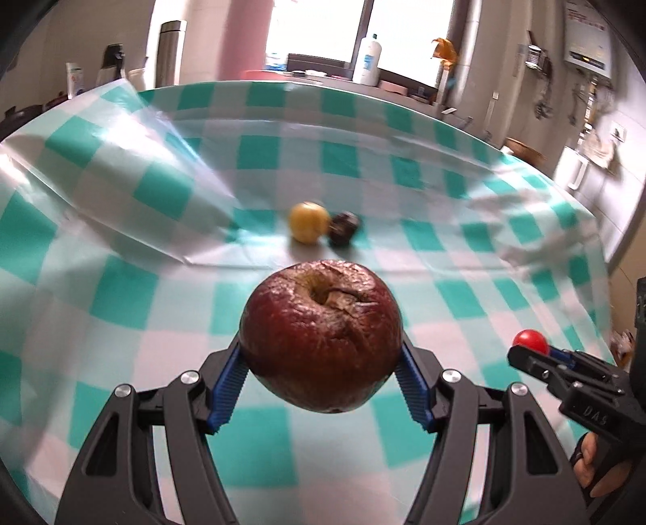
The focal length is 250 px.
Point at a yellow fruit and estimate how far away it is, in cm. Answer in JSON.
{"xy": [308, 217], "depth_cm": 25.7}
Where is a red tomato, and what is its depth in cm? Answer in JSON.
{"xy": [525, 336], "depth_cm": 13.6}
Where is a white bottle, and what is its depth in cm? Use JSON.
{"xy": [366, 72], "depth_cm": 77.0}
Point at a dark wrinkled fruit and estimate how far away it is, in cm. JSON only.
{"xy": [321, 325], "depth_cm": 7.2}
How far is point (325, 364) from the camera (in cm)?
6.8
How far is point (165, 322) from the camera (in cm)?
16.8
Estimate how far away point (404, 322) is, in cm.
21.4
